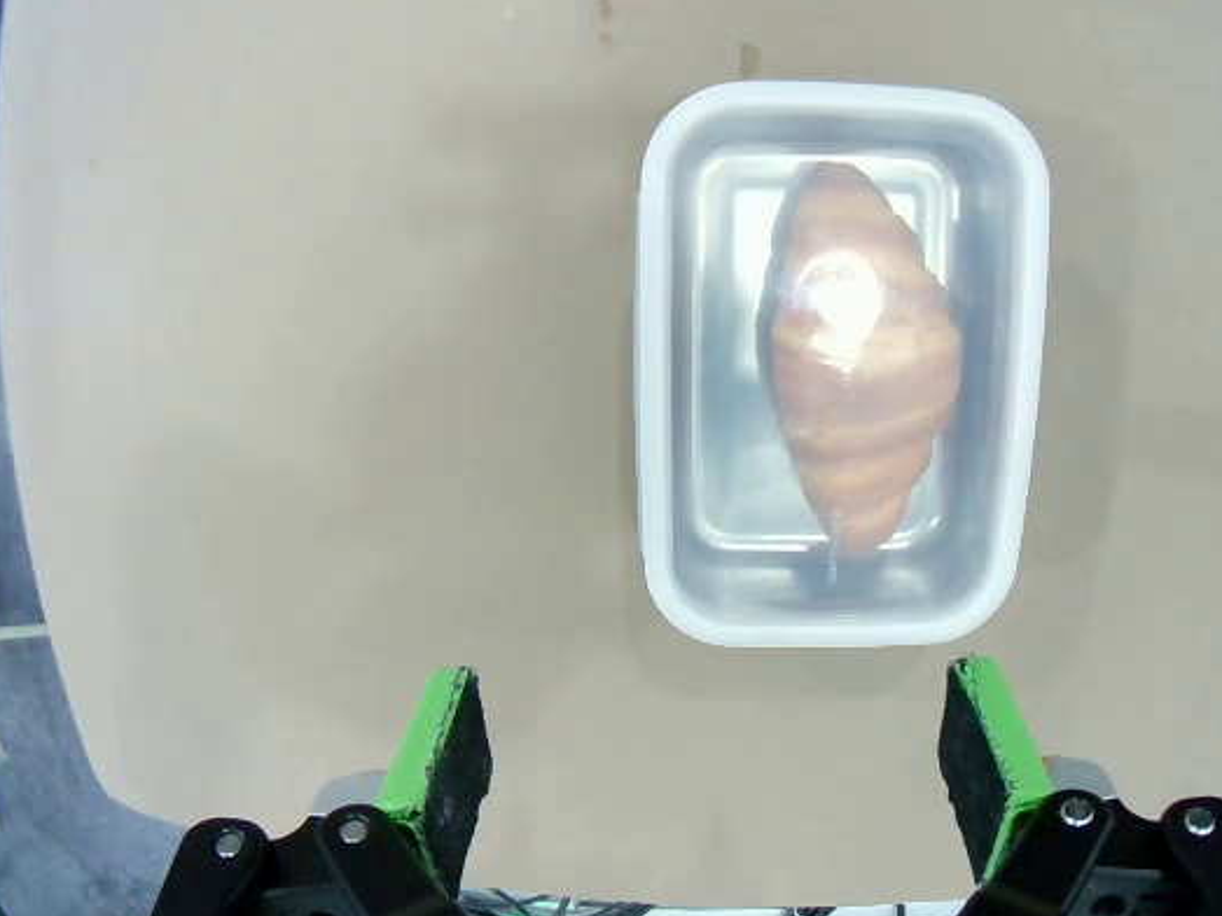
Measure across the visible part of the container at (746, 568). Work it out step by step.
Physical size ≈ 14.1 cm
Opposite edges: (636, 364), (1038, 364)
Size in the image = 1038 - 636 = 402 px
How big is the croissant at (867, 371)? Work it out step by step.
Physical size ≈ 13.1 cm
Opposite edges: (809, 168), (906, 508)
Size in the image = sqrt((906 - 809)^2 + (508 - 168)^2) = 354 px
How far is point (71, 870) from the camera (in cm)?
155.1
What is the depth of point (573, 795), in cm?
38.8
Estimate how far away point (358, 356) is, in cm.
33.1
